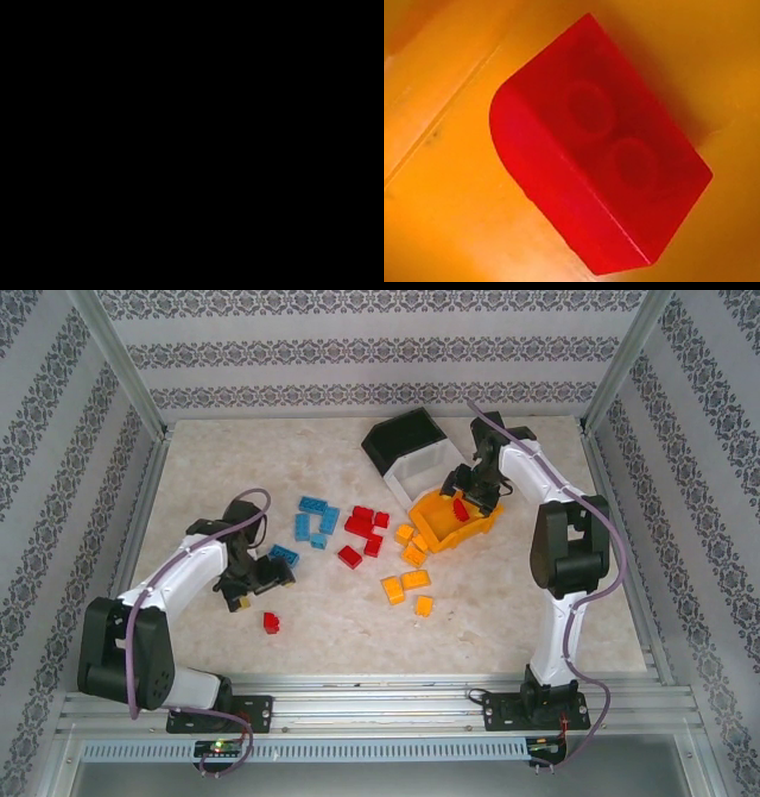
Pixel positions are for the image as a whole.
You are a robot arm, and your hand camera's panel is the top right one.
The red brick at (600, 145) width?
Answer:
1.9 inches
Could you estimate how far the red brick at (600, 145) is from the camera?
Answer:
4.5 inches
